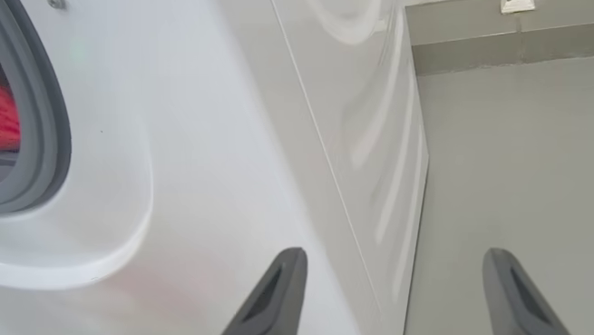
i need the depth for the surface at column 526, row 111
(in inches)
Approximately 29 inches.
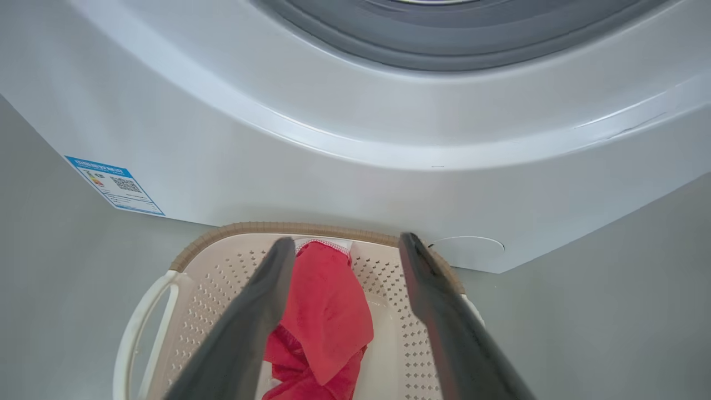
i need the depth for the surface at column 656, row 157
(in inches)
Approximately 8 inches.
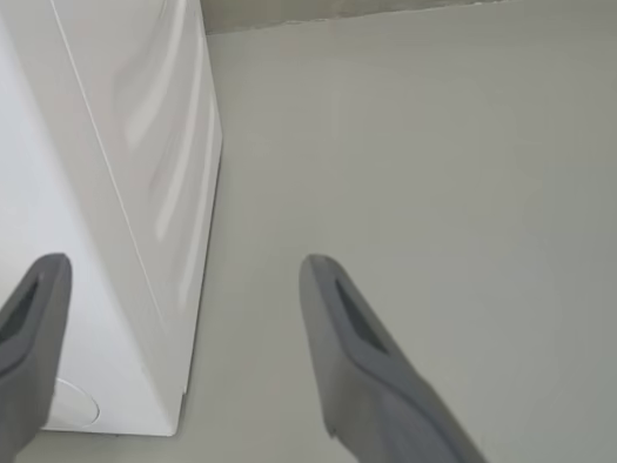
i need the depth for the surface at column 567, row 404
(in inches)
Approximately 20 inches.
